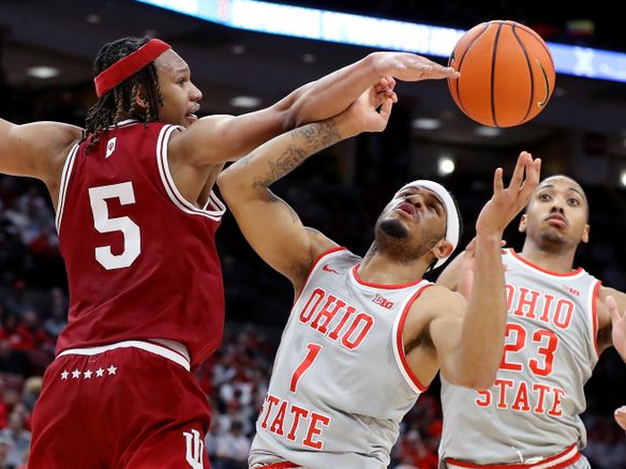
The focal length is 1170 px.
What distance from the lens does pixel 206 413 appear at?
11.6 feet

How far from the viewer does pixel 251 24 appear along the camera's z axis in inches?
859

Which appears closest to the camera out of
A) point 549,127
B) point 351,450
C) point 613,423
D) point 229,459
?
point 351,450

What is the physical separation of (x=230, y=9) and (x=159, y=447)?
18.8 metres

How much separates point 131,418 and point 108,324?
303mm

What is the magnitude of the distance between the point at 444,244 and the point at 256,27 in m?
17.7

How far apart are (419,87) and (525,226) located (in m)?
19.9

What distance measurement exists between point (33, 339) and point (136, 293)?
1190 cm

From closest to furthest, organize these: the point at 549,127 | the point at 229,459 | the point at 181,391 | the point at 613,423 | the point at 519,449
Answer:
1. the point at 181,391
2. the point at 519,449
3. the point at 229,459
4. the point at 613,423
5. the point at 549,127

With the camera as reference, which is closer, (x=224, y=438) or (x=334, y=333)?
(x=334, y=333)

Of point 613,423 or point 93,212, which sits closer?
point 93,212

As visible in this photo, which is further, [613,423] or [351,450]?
[613,423]

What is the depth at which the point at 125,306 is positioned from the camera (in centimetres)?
351

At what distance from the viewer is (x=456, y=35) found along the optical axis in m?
22.9

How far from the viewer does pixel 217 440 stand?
14130 millimetres

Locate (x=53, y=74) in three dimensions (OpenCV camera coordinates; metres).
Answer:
(-5.48, -3.38, 24.64)

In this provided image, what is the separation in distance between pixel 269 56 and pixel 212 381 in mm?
10108

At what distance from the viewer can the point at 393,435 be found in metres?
4.33

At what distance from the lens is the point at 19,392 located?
43.5 feet

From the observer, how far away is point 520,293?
574 cm

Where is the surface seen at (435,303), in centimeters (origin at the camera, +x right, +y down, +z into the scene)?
(45, 25, 430)

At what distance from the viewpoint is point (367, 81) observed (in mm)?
3548

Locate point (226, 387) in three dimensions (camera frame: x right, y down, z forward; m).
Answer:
(-1.18, 2.09, 15.98)
